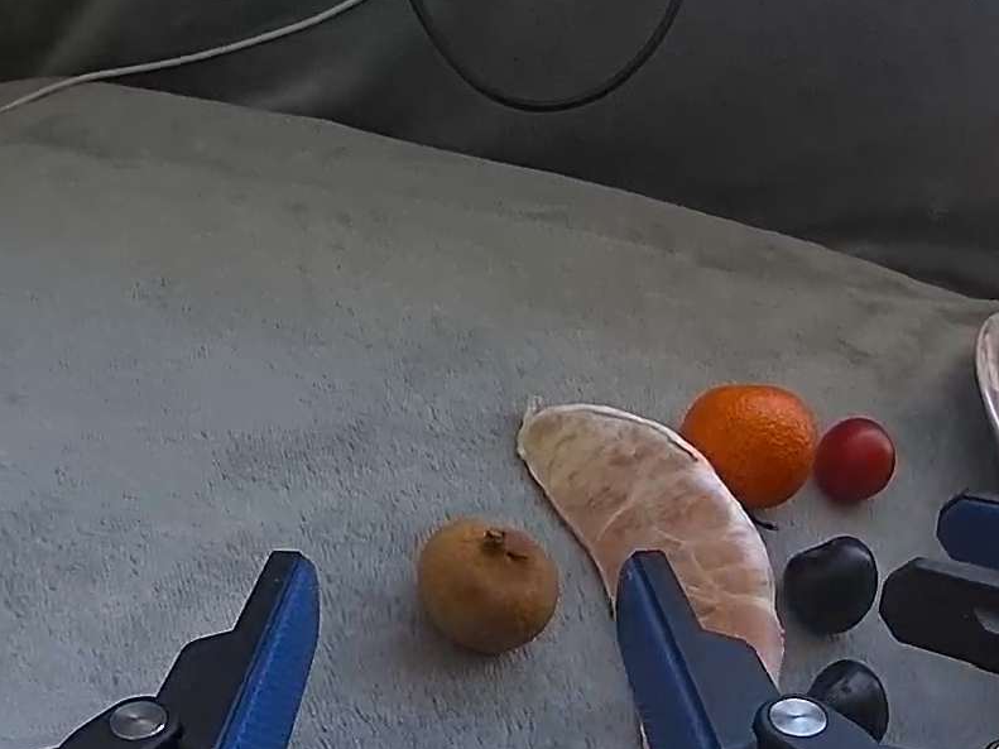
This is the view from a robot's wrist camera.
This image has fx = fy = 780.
1. Width across the brown fruit, please. Tell me briefly.
Width-wise, the brown fruit comes in at 2.8 cm.
2. Range to the brown fruit? Tell me briefly.
Seen from the camera, the brown fruit lies at a depth of 14.5 cm.
